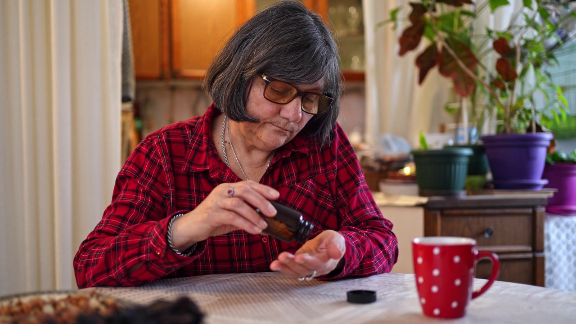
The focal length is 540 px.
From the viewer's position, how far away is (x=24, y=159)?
1473 millimetres

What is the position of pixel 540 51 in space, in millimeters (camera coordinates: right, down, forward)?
(1037, -453, 2207)

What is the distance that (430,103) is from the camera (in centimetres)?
287

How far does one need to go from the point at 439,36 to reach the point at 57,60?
146cm

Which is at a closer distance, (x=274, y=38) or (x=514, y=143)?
(x=274, y=38)

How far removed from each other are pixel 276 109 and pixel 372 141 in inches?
77.1

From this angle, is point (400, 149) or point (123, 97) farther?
point (400, 149)

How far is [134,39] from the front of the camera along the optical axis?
11.0ft

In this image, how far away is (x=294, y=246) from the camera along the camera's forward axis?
3.83ft

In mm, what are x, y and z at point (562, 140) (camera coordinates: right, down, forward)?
(1314, -102, 2570)

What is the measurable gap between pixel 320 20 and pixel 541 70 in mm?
1712

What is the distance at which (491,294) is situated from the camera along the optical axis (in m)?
0.82

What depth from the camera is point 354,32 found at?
3.47 m

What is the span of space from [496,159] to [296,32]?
1.25m

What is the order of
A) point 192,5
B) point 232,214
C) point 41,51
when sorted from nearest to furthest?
point 232,214
point 41,51
point 192,5

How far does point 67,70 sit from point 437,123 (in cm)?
202

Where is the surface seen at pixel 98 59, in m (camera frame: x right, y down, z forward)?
(-0.56, -0.30, 1.58)

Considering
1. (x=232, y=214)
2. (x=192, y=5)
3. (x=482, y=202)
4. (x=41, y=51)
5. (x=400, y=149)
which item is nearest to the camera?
(x=232, y=214)

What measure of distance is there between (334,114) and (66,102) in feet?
2.57

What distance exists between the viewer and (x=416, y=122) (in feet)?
9.46

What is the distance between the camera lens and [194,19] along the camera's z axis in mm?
3391

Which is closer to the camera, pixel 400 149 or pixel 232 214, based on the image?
pixel 232 214

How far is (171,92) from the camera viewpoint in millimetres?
3623
